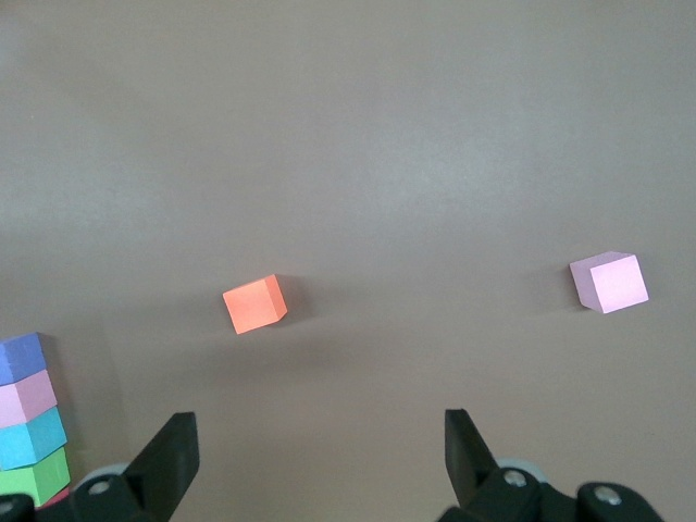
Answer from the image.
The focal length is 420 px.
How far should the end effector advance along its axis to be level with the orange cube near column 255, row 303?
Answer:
396 mm
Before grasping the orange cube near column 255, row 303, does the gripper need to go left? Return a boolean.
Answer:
True
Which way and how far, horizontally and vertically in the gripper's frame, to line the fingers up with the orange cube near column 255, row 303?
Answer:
Left by 113 mm, down by 41 mm
